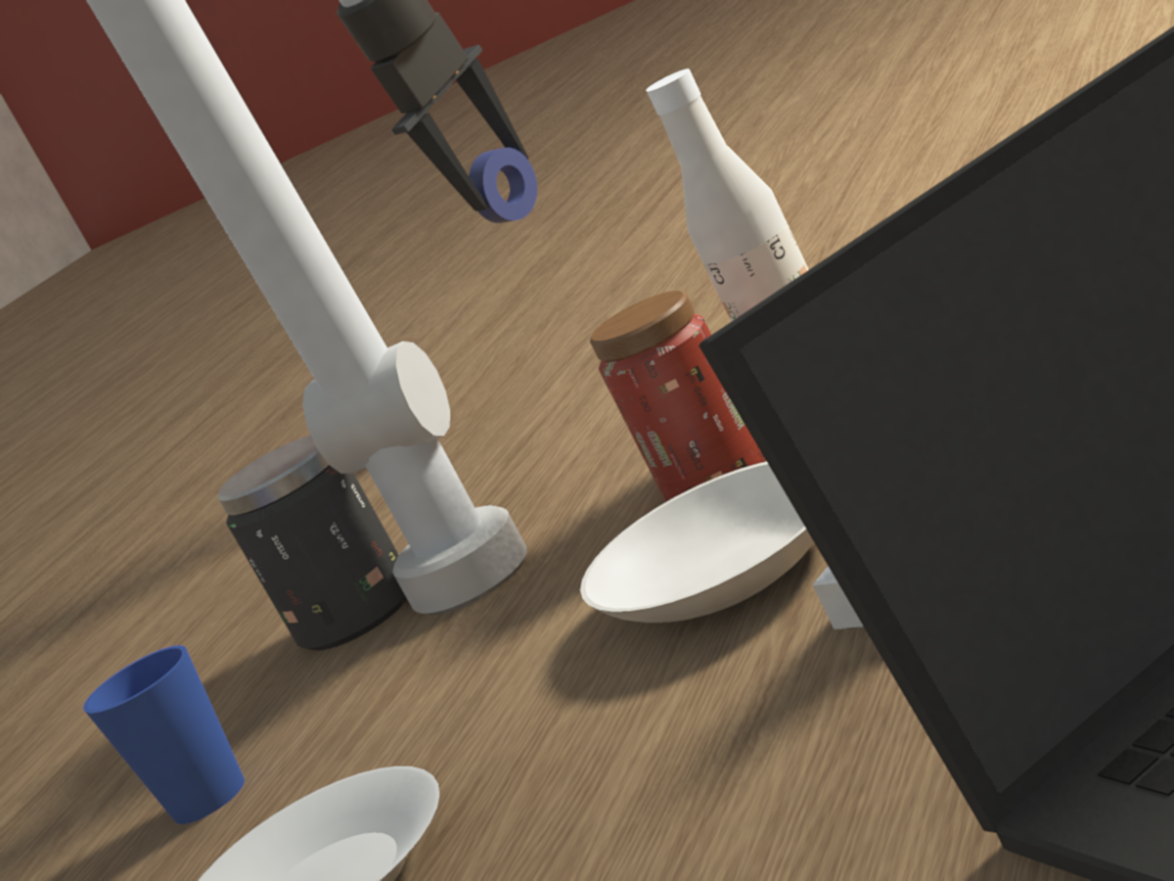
Is the bowl near (699, 551) or is the surface at (487, 299) the farther one from the camera? Use a full sentence.

Ranking the bowl near (699, 551) and the surface at (487, 299) by depth, the farther comes out as the surface at (487, 299).

Is the cup near (168, 733) or is the surface at (243, 54) the farther one from the camera? Use a full sentence.

Ranking the cup near (168, 733) and the surface at (243, 54) by depth, the farther comes out as the surface at (243, 54).

Is the surface at (754, 278) or is the surface at (1155, 626) the farther one from the camera? Use a full sentence.

Ranking the surface at (754, 278) and the surface at (1155, 626) by depth, the farther comes out as the surface at (754, 278).

Is the jar near (313, 545) or is the surface at (409, 791) the farther one from the camera? Use a full sentence.

Ranking the jar near (313, 545) and the surface at (409, 791) by depth, the farther comes out as the jar near (313, 545).

Is the surface at (631, 603) or is the surface at (448, 24) the farther one from the camera? Use a full sentence.

Ranking the surface at (631, 603) and the surface at (448, 24) by depth, the farther comes out as the surface at (448, 24).

What's the distance between the jar near (313, 545) and the bowl near (699, 551)? Use a full sentence.

The 3D distance between the jar near (313, 545) and the bowl near (699, 551) comes to 27.7 cm.

